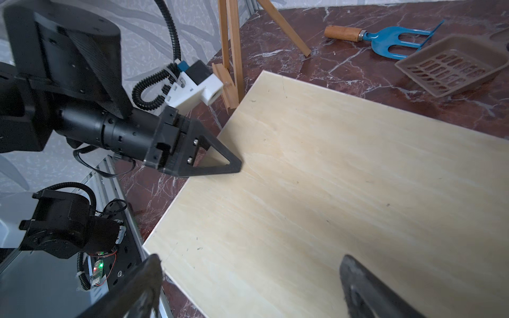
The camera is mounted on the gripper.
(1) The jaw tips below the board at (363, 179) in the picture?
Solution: Yes
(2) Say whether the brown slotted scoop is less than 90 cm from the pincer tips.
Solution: Yes
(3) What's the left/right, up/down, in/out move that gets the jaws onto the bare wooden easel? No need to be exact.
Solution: 4 cm to the left, 3 cm up, 34 cm forward
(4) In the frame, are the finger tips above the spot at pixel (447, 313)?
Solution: Yes
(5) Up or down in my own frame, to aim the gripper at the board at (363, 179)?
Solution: Down
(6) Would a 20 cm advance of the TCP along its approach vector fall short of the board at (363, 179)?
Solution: No
